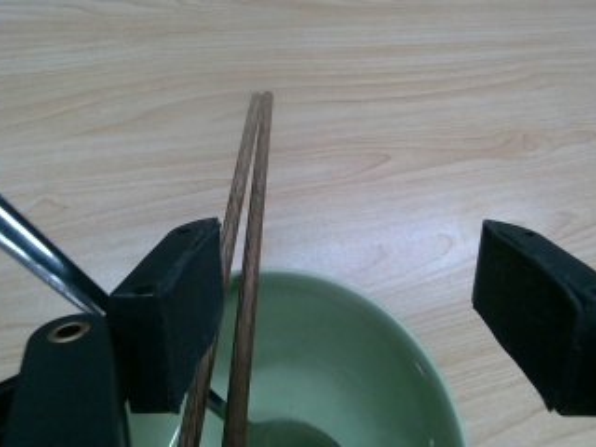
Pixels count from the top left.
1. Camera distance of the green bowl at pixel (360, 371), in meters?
That's 0.157 meters.
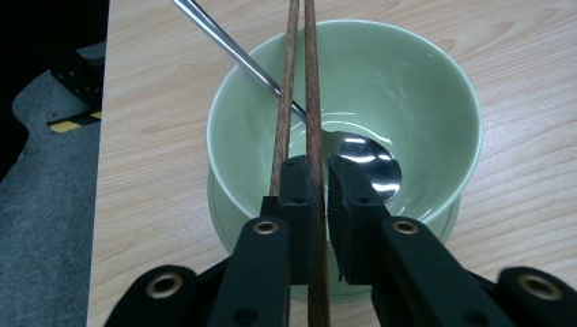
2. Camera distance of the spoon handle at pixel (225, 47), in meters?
That's 0.151 meters.
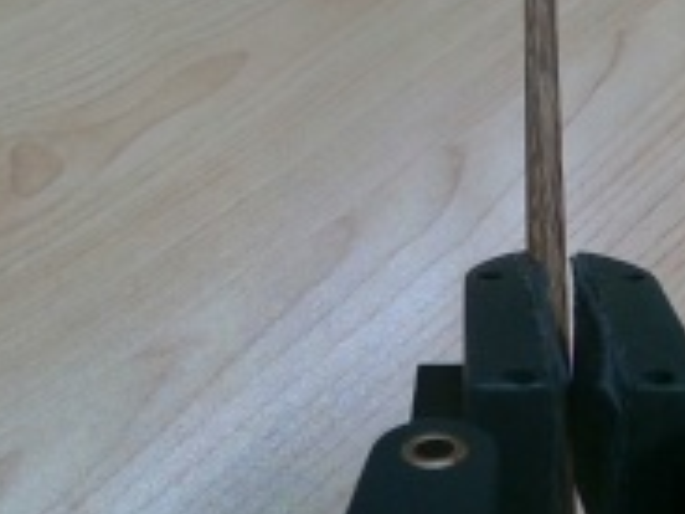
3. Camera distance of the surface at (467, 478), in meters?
That's 0.068 meters.
